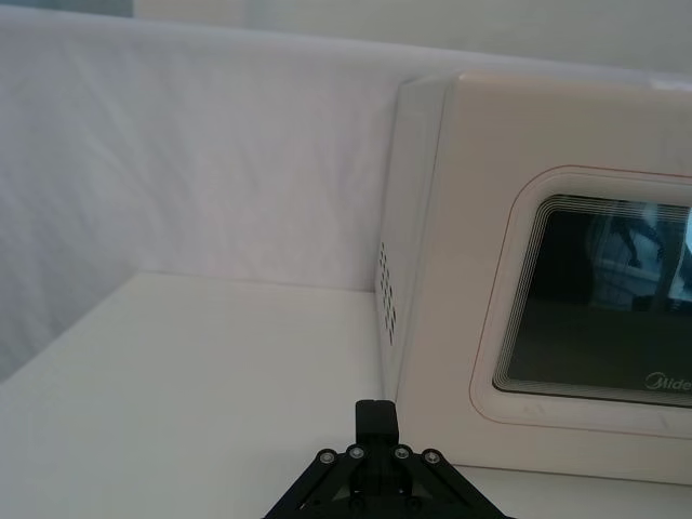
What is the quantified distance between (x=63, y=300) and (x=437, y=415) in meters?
0.522

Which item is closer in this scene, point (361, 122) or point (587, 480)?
point (587, 480)

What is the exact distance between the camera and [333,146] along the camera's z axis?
49.8 cm

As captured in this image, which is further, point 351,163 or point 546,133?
point 351,163

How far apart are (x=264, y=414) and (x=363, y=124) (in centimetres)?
32.5

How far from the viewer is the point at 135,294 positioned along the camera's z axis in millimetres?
492

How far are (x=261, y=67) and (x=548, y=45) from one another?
1.263 feet

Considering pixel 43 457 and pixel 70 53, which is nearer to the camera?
pixel 43 457

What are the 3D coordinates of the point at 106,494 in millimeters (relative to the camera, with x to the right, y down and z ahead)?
(-150, 146, 262)

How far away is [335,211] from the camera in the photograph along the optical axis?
53.0cm

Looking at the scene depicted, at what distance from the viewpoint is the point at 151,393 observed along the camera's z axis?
0.348 meters

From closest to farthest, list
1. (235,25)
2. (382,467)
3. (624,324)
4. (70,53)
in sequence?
(382,467), (624,324), (70,53), (235,25)

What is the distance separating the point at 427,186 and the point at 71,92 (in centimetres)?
44.5

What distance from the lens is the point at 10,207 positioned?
50.9 centimetres

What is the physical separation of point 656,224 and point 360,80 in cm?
33.8

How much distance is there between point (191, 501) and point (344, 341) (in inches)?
8.66

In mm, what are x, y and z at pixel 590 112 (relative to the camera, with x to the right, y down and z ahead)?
(112, -68, 197)

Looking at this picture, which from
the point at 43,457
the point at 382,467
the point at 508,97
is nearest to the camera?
the point at 382,467

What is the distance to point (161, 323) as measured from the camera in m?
0.443

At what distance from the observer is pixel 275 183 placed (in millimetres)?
514

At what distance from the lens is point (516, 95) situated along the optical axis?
0.642 feet

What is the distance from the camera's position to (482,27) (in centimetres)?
55.8

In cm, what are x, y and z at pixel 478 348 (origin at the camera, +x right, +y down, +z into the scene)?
(7.4, 5.2, 24.8)
